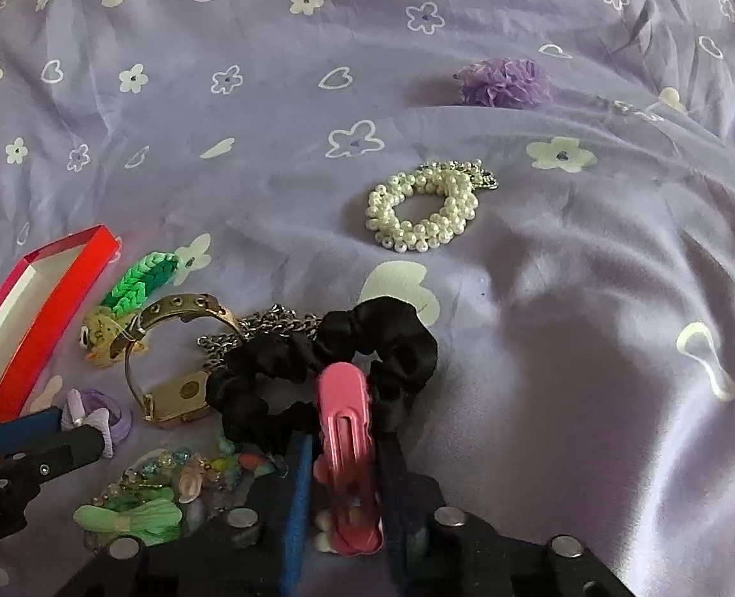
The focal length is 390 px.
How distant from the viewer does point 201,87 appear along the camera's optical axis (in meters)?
0.408

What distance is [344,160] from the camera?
0.256 meters

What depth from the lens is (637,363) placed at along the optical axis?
0.105 meters

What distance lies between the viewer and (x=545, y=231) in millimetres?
167

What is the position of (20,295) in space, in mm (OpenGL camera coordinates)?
(-424, 19, -342)

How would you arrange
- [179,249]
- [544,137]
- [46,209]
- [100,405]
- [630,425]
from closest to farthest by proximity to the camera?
1. [630,425]
2. [100,405]
3. [544,137]
4. [179,249]
5. [46,209]

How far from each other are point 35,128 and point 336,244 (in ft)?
1.854

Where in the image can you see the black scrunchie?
(323, 358)

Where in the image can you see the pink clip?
(348, 447)

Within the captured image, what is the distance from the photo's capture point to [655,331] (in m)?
0.116

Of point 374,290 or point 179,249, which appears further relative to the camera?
point 179,249

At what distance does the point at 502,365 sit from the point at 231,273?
0.152 m

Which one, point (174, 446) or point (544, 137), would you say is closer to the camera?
point (174, 446)

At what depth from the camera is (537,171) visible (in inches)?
7.95

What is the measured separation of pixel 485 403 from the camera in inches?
4.90

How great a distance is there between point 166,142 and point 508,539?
1.541 feet

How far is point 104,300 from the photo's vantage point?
225 millimetres

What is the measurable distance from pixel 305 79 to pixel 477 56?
184mm

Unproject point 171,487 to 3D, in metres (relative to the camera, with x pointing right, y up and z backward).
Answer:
(-0.076, -0.072, -0.125)
